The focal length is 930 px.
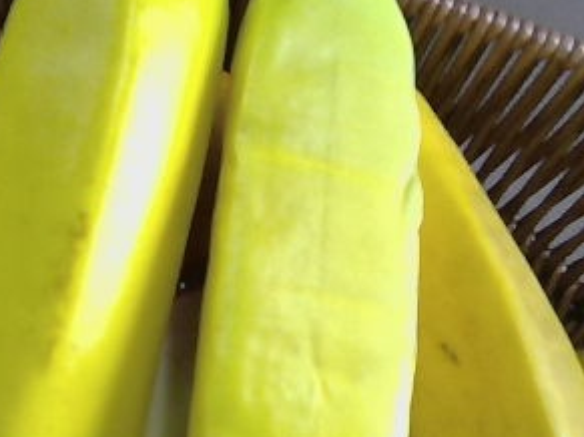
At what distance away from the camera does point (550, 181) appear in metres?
0.242

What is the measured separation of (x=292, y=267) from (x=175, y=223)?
22 millimetres

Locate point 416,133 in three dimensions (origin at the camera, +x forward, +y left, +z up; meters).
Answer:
(0.162, -0.021, 0.014)

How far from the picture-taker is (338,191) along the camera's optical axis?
14.9cm

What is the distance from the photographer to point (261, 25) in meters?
0.161

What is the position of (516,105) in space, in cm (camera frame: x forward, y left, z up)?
(22.9, -5.2, 2.6)

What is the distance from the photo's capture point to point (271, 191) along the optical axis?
14.8cm

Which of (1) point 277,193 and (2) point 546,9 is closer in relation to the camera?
(1) point 277,193

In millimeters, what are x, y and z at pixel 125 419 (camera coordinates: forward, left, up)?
(149, 27, -33)

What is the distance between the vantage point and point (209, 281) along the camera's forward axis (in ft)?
0.484

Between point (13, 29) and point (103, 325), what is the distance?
55 mm

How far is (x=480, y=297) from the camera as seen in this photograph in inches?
6.81

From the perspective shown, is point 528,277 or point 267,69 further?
point 528,277

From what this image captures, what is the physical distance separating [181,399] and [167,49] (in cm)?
6.0

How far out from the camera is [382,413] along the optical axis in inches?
5.63

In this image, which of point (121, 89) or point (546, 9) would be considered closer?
point (121, 89)

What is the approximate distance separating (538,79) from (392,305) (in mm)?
96

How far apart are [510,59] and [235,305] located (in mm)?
110

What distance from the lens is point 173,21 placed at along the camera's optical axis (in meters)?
0.154

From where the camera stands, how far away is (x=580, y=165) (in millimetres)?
236

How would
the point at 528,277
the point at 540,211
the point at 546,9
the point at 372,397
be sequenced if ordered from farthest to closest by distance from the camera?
the point at 546,9 → the point at 540,211 → the point at 528,277 → the point at 372,397

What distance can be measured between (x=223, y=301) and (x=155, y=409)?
0.030 meters

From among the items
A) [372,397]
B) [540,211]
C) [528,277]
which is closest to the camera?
[372,397]
